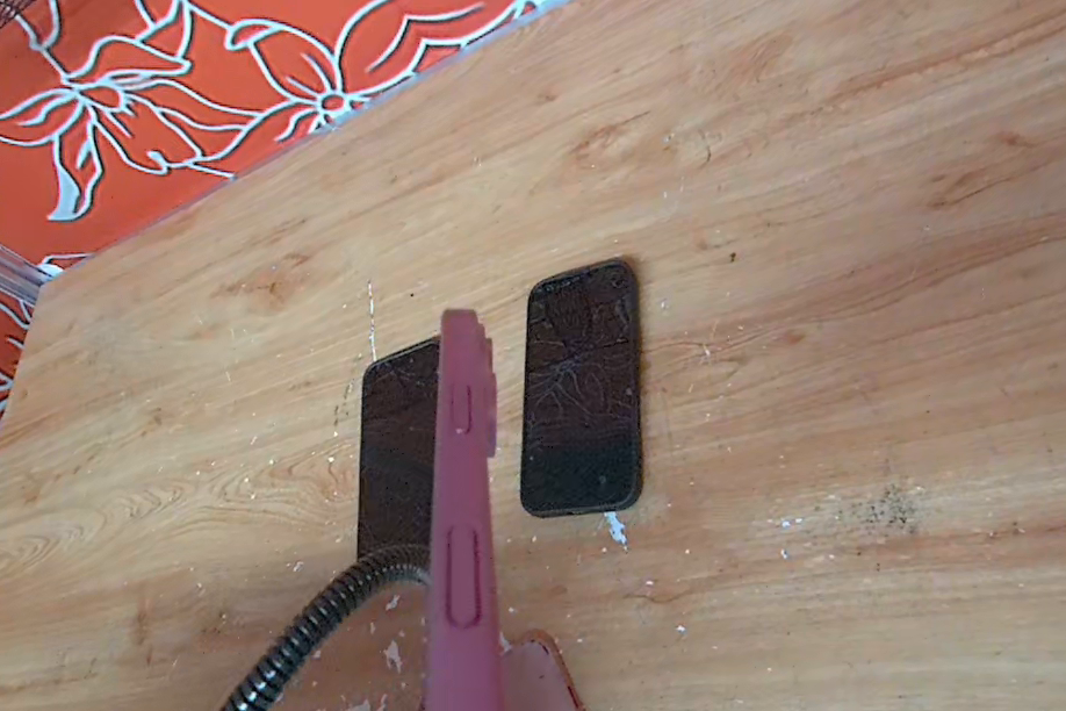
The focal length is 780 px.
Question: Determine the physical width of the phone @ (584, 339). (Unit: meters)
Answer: 0.073 m

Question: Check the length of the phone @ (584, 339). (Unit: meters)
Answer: 0.148 m

